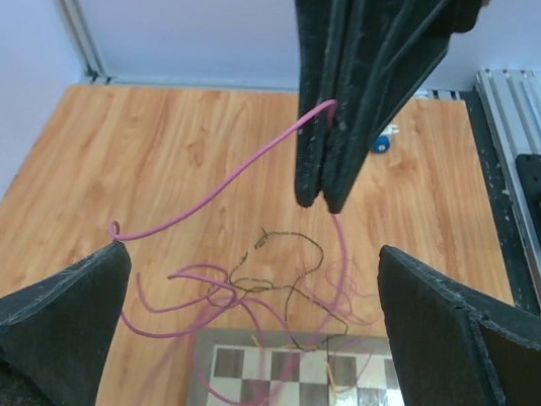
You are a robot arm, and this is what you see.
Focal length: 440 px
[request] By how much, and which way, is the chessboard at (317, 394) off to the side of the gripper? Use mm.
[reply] The left/right gap between the gripper fingers and the chessboard at (317, 394) measures 64 mm to the right.
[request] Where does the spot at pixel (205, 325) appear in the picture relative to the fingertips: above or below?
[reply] In the picture, the spot at pixel (205, 325) is below the fingertips.
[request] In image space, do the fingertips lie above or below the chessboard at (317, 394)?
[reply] In the frame, the fingertips are above the chessboard at (317, 394).
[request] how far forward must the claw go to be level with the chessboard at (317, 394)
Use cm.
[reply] The chessboard at (317, 394) lies ahead of the gripper tips, along the gripper axis, by 4.6 cm.
